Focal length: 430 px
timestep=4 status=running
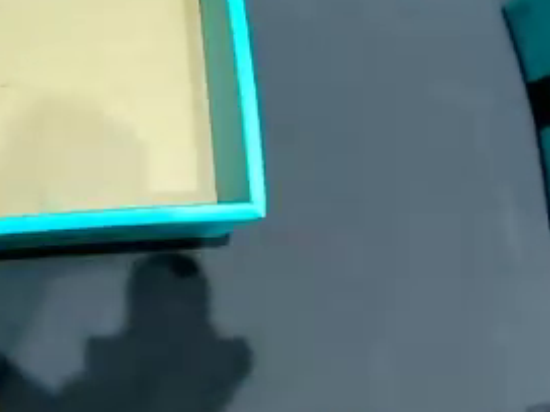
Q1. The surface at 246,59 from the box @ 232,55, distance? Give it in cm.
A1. approx. 1.4 cm

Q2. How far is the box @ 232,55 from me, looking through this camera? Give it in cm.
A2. approx. 24.1 cm

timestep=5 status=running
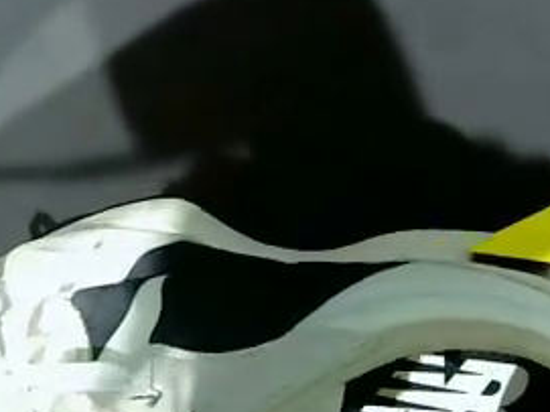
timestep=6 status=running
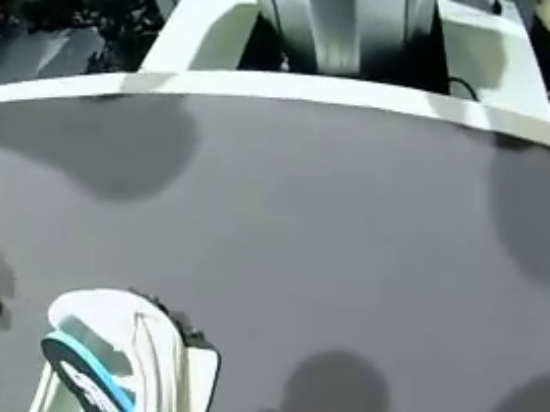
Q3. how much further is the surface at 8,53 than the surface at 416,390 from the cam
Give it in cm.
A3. approx. 175.6 cm

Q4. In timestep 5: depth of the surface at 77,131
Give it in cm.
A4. approx. 19.0 cm

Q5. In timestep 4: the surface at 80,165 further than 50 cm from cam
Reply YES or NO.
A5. NO

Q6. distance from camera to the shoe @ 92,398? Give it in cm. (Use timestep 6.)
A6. approx. 22.0 cm

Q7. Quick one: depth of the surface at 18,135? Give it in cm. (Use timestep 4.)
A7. approx. 31.7 cm

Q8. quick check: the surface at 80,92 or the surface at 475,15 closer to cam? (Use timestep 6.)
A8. the surface at 80,92

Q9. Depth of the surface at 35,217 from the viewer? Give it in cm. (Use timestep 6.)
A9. approx. 39.2 cm

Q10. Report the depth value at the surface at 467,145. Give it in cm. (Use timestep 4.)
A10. approx. 42.9 cm

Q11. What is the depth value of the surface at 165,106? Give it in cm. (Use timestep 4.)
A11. approx. 35.1 cm

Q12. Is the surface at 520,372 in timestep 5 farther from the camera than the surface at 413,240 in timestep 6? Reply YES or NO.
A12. NO

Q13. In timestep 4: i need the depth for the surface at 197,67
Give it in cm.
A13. approx. 36.3 cm

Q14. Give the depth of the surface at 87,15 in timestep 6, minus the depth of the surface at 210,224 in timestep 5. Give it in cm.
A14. 177.7 cm

